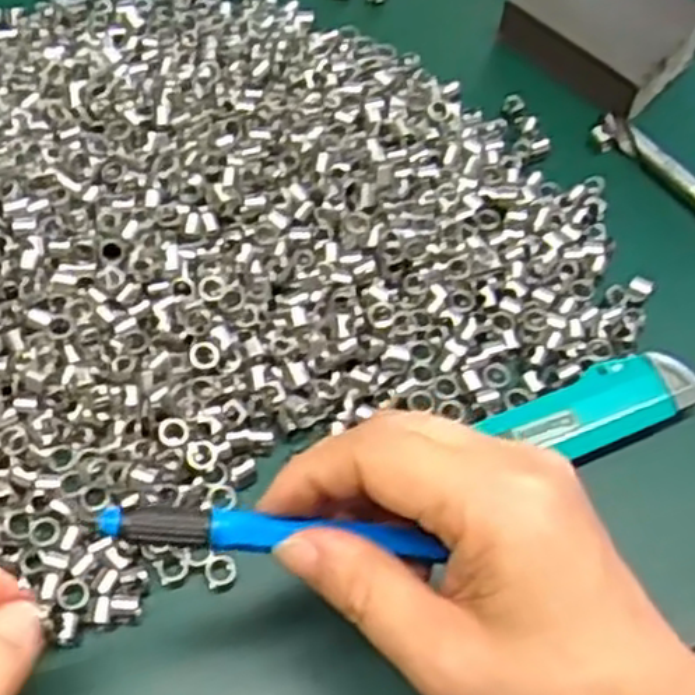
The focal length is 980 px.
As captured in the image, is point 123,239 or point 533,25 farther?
point 533,25

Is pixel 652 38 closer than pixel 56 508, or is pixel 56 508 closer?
pixel 56 508

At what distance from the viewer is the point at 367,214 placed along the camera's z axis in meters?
0.404

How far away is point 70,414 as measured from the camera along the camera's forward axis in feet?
1.179

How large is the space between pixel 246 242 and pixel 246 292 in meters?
0.022

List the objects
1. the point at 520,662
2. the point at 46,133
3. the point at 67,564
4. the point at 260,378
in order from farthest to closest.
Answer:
the point at 46,133 → the point at 260,378 → the point at 67,564 → the point at 520,662

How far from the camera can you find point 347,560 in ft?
0.816

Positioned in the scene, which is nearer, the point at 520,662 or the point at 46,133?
the point at 520,662

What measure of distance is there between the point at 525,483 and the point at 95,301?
207mm

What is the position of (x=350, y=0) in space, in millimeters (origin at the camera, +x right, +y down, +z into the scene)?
(1, -181, 507)

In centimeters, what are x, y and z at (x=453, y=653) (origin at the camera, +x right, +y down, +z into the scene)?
(2.5, 7.2, 23.1)

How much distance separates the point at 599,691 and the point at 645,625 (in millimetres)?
21

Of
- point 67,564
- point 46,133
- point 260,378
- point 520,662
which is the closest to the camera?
point 520,662

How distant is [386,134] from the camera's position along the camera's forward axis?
0.429 m

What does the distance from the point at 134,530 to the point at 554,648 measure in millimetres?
107

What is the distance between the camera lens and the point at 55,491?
343 mm

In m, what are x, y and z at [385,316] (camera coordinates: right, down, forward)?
(0.015, -0.012, 0.383)

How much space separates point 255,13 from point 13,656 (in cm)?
32.7

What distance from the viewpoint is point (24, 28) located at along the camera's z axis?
46.1 cm

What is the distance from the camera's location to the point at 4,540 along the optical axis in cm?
33.0

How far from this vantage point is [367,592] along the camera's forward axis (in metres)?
0.244

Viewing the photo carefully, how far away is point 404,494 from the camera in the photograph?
0.237 m
